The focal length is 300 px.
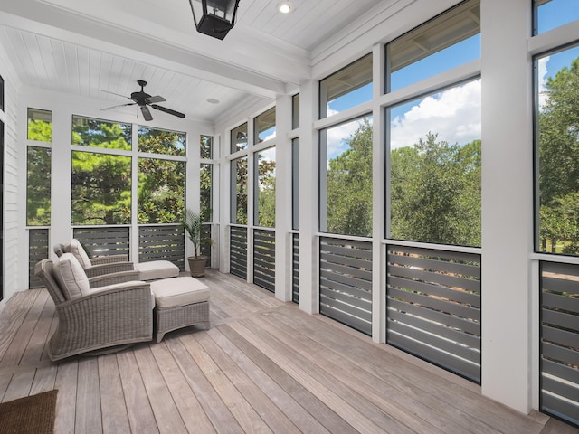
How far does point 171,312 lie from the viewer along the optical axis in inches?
120

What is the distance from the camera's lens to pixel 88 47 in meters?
2.97

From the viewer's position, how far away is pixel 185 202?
628 cm

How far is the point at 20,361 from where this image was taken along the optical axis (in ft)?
8.50

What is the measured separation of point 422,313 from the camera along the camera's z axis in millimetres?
2670

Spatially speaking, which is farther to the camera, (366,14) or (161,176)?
(161,176)

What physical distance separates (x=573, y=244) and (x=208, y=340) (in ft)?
9.79

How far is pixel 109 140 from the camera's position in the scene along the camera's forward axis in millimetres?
5477

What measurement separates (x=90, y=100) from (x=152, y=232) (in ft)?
8.24

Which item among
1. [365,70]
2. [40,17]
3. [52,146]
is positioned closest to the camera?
[40,17]

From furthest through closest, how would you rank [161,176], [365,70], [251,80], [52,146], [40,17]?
[161,176]
[52,146]
[251,80]
[365,70]
[40,17]

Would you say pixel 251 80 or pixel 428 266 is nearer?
pixel 428 266

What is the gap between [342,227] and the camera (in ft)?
11.6

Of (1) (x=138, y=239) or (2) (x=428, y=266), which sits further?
(1) (x=138, y=239)

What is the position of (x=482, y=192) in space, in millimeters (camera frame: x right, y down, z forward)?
(1373, -177, 2164)

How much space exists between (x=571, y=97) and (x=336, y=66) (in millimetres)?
2191

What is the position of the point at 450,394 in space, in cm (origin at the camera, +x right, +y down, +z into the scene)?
(114, 125, 214)

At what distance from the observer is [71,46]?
3.55 meters

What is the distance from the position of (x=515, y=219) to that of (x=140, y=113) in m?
5.88

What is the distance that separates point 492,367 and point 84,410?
8.99 feet

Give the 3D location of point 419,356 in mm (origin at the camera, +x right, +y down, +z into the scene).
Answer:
(1142, 1229, 2678)

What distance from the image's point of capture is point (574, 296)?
185 cm

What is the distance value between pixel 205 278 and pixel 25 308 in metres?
2.54
